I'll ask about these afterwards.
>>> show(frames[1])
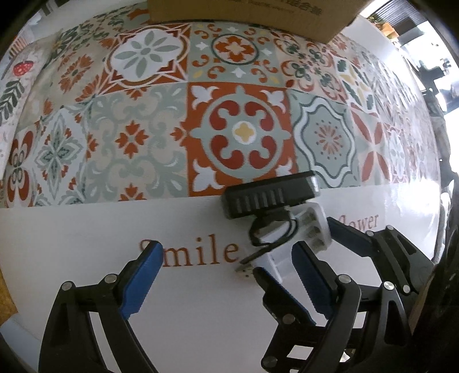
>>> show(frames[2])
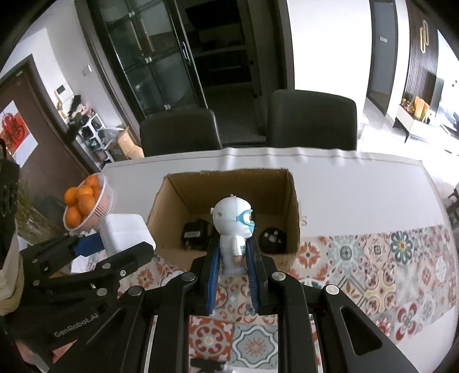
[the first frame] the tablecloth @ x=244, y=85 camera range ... 5.5 inches
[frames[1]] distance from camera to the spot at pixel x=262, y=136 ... 5.6 inches
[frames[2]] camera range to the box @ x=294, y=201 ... 10.0 inches
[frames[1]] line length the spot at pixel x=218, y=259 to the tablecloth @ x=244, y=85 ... 6.1 inches
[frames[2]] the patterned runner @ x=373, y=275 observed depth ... 10.6 inches
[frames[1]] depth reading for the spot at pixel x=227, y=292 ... 5.5 inches
